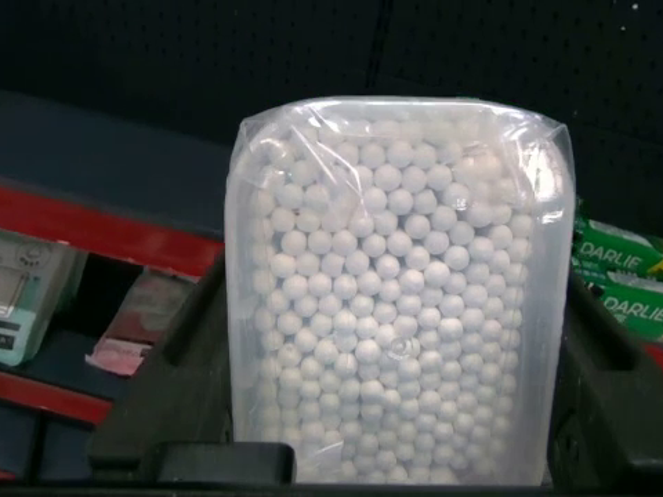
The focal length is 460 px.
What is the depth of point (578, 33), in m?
0.51
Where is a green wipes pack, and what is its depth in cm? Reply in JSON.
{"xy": [2, 276], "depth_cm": 70.5}
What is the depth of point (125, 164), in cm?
43.8
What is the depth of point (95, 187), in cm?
40.9
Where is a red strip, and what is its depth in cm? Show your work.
Pixel: (136, 242)
Opposite edges: (55, 239), (64, 201)
Apparent span = √((64 − 55)² + (239 − 201)²) = 39 px
Actual span ≈ 3.5 cm
Distance from the camera = focal length × actual span / apparent span = 460 × 3.5 / 39 = 41.3 cm
